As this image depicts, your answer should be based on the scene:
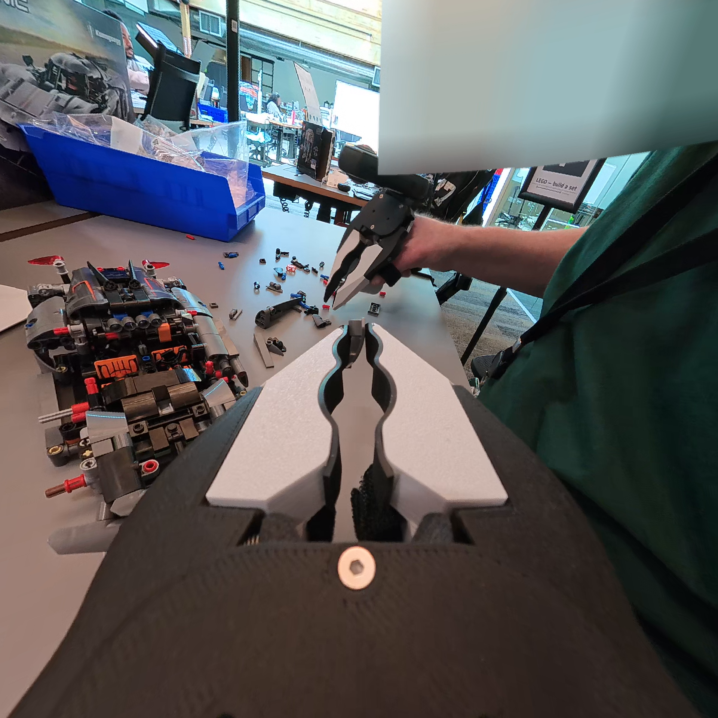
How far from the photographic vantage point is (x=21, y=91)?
1.374 ft

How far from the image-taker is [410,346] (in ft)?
1.295

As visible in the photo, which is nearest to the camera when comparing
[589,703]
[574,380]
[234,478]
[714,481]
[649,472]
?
[589,703]

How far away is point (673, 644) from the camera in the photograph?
0.166 m

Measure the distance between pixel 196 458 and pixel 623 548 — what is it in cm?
24.6

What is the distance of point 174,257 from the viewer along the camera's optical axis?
17.03 inches

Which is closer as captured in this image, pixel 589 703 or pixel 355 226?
pixel 589 703

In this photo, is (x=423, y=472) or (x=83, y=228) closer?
(x=423, y=472)

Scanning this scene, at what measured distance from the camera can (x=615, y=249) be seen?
0.234 meters

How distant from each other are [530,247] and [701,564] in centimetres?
30.8

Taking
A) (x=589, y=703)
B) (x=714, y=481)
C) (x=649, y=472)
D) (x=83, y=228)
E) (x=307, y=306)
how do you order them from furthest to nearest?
(x=83, y=228), (x=307, y=306), (x=649, y=472), (x=714, y=481), (x=589, y=703)

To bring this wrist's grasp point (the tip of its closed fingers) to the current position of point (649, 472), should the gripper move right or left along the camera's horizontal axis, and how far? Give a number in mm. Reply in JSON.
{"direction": "right", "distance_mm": 172}

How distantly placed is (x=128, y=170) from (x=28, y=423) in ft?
1.406

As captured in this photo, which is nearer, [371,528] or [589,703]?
[589,703]

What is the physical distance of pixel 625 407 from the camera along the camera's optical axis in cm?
20.1

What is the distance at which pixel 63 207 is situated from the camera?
48.1cm

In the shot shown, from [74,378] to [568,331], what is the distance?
1.320 feet

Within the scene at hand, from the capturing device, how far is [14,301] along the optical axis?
0.280 metres

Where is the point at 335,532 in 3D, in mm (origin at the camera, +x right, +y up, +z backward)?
(-15, -109, -190)

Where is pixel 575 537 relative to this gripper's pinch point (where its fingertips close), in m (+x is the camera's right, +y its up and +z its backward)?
(0.041, -0.049, 0.095)

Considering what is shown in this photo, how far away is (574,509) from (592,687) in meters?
0.030

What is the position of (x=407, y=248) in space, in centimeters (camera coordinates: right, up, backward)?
(6.2, 14.1, -38.4)

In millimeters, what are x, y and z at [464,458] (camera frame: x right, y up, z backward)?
(25, -24, -72)

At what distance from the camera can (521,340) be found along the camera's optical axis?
1.049 ft

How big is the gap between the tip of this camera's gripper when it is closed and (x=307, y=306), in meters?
0.265

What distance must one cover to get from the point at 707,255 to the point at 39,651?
1.267 feet

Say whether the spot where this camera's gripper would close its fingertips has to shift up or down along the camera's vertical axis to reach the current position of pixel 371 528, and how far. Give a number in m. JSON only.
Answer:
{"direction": "down", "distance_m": 0.122}
